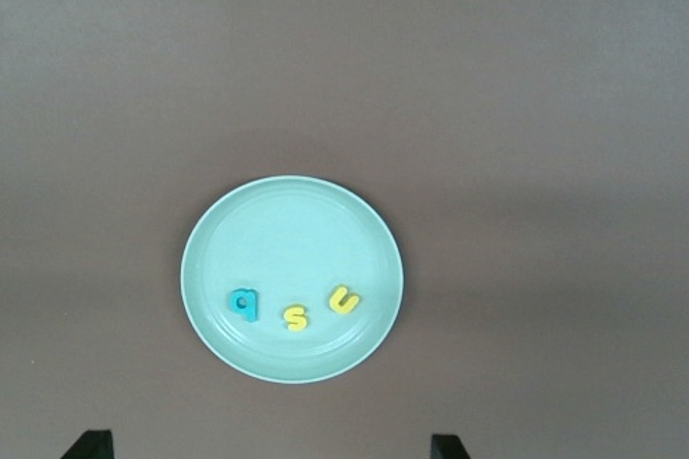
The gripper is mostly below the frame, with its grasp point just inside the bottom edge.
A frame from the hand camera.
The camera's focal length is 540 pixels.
Input: Check the distance from my fingertips to the green plate seen at (280, 235).
Output: 336 mm.
